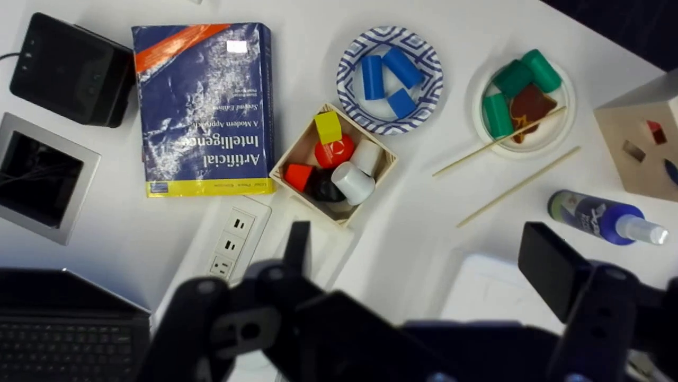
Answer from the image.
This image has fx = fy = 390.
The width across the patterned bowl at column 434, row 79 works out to 15.2 centimeters.
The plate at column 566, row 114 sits 57.9 centimeters from the camera.
